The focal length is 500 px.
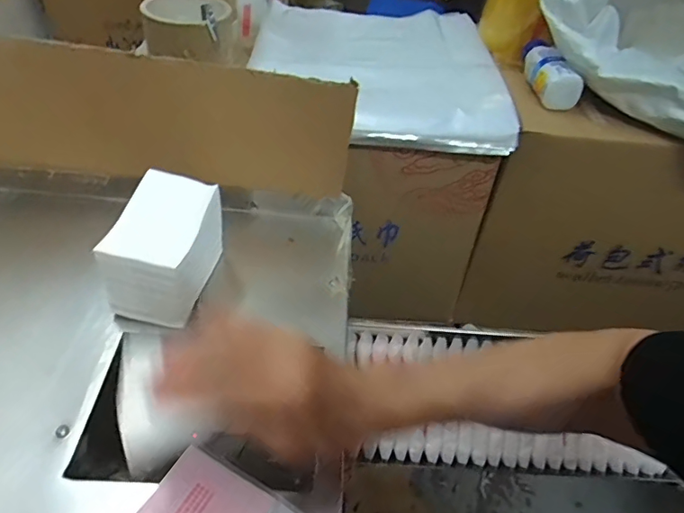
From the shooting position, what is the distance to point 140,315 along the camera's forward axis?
429 millimetres

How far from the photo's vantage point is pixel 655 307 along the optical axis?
2.535 ft

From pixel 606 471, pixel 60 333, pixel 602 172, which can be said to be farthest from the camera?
pixel 602 172

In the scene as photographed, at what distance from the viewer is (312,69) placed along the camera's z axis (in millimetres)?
682

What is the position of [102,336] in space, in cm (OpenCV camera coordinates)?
(-21.0, 7.0, 43.8)

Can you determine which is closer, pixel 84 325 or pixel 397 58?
pixel 84 325

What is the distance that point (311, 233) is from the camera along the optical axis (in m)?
0.568

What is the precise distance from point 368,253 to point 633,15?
58.3 cm

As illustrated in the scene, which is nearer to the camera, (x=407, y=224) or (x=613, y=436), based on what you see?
(x=613, y=436)

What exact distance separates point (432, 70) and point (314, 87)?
0.260m

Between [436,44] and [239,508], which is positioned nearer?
[239,508]

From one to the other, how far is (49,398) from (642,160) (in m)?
0.675

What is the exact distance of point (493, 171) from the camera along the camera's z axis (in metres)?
0.630

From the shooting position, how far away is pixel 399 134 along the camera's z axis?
1.964 feet

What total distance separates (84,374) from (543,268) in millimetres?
614

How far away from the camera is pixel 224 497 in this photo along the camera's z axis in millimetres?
337

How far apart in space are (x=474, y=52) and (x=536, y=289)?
1.176 feet

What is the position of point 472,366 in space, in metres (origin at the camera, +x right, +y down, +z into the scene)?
(0.095, 0.080, 0.364)

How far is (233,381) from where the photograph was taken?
29.0 centimetres

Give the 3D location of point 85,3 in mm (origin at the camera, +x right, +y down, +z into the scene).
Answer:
(-573, -565, 1116)

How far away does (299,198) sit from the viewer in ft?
1.827

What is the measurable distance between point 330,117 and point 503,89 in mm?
266

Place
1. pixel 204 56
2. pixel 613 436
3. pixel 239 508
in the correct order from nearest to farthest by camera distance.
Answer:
pixel 239 508
pixel 613 436
pixel 204 56
